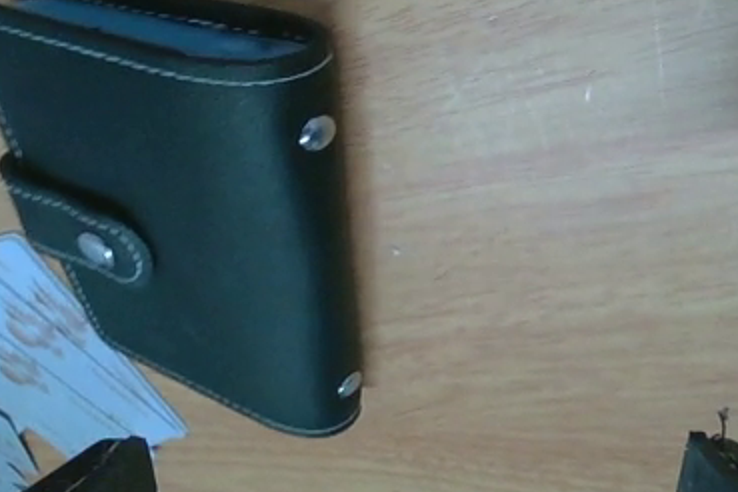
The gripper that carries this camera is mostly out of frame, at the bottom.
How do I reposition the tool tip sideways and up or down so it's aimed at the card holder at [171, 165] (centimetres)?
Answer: 4.6 cm left, 1.4 cm up.
